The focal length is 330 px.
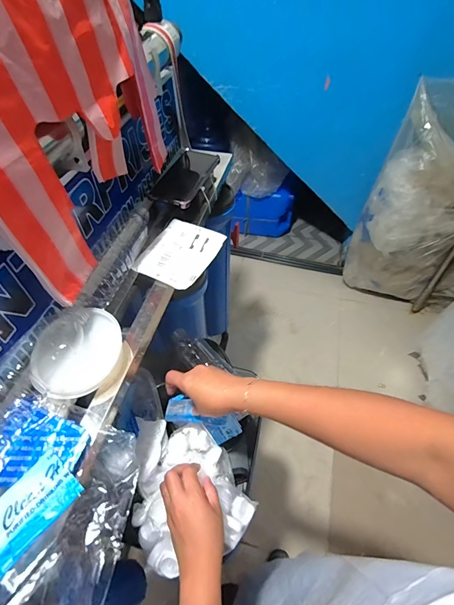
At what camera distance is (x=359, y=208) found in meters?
1.588

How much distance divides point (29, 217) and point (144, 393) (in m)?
0.361

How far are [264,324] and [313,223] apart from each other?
76.1 cm

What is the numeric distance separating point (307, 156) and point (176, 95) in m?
1.000

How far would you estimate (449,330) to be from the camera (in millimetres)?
1251

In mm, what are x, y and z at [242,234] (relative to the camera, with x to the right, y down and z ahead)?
(100, -424, 2030)

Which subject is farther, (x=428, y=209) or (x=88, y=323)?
(x=428, y=209)

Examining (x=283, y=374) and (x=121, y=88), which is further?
(x=283, y=374)

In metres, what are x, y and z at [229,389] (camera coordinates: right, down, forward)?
(0.003, 0.114, 0.426)

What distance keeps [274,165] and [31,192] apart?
1.592 m

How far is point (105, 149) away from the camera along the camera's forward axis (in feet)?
1.426

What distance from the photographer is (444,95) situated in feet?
3.821

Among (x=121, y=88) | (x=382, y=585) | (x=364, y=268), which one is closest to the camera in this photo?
(x=382, y=585)

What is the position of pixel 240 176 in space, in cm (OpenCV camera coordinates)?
(7.3, -67.1, 173.6)

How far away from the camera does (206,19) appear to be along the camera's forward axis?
118.7cm

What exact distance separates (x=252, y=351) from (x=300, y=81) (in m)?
1.188

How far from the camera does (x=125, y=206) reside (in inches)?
22.04

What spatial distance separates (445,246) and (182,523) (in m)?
1.474

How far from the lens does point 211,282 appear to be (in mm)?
906

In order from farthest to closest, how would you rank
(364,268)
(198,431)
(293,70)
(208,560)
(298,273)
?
1. (298,273)
2. (364,268)
3. (293,70)
4. (198,431)
5. (208,560)

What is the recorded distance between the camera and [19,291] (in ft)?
1.216

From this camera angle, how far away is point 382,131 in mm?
1305
